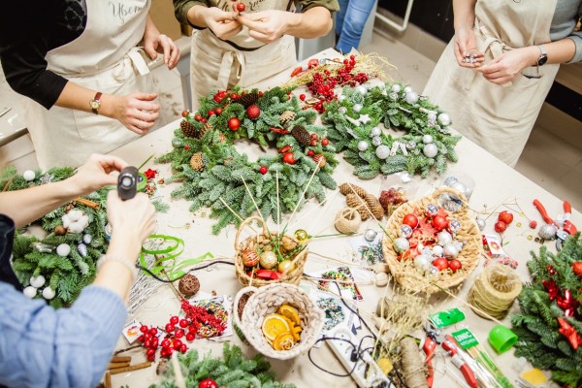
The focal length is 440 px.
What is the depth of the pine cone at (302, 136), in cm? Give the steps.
Edge pixels: (293, 126), (310, 145)
Real size ≈ 9.1 cm
Size in the image = sqrt((310 - 293)^2 + (145 - 126)^2) = 25 px
Distance = focal length * real size / size in the image = 440 * 9.1 / 25 = 160.2 cm
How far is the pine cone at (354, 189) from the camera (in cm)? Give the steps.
Edge pixels: (339, 190), (367, 193)
Real size ≈ 10.0 cm
Size in the image = sqrt((367 - 339)^2 + (193 - 190)^2) = 28 px
Distance = focal length * real size / size in the image = 440 * 10.0 / 28 = 157.1 cm
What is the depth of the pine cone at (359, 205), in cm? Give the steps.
Edge pixels: (346, 194), (370, 217)
Real size ≈ 11.1 cm
Size in the image = sqrt((370 - 346)^2 + (217 - 194)^2) = 33 px
Distance = focal length * real size / size in the image = 440 * 11.1 / 33 = 148.0 cm
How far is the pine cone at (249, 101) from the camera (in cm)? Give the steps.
Edge pixels: (237, 100), (258, 100)
Real size ≈ 8.0 cm
Size in the image = 258 - 237 = 21 px
Distance = focal length * real size / size in the image = 440 * 8.0 / 21 = 167.6 cm
